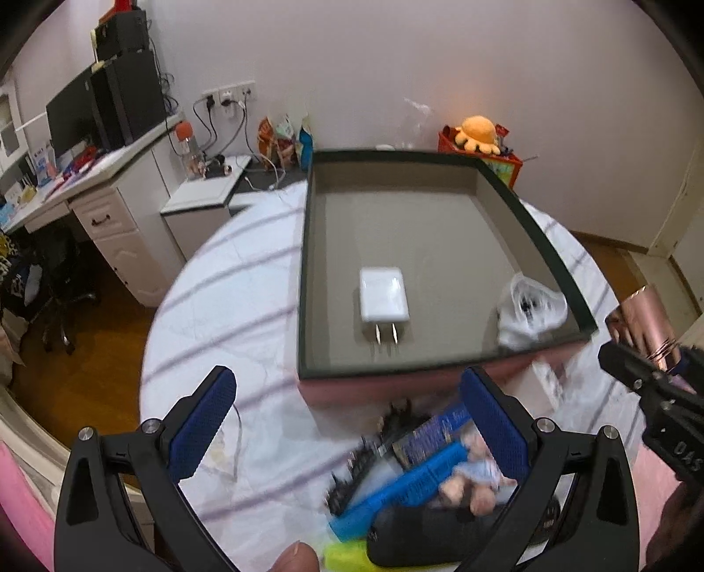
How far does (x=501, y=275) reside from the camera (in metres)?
0.252

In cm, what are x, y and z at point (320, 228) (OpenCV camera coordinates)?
(-2.8, -6.7, 29.3)

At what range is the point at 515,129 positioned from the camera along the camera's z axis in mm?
916

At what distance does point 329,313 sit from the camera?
22.6 centimetres

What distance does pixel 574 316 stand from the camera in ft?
0.572

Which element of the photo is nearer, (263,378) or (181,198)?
(263,378)

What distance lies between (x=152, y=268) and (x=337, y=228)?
976mm

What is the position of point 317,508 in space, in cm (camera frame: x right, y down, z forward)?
(-1.8, 14.1, 13.2)

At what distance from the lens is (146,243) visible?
79.1 centimetres

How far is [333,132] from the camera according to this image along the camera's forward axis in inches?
39.97

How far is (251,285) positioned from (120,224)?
87.0cm

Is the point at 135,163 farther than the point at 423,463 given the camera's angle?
Yes

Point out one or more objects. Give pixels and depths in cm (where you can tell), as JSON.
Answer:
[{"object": "monitor", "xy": [71, 112]}, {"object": "small doll", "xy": [473, 478], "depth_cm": 11.9}, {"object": "black case", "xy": [440, 533]}, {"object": "white charger", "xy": [383, 295], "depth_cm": 21.1}, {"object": "black hair clip", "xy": [352, 475], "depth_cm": 14.0}, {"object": "blue marker", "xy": [409, 484], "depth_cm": 13.5}]

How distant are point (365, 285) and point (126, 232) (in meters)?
0.976

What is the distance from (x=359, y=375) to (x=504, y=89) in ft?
4.276

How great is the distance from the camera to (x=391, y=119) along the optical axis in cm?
95.8

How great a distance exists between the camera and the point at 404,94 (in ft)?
2.853

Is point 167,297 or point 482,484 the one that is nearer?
point 482,484
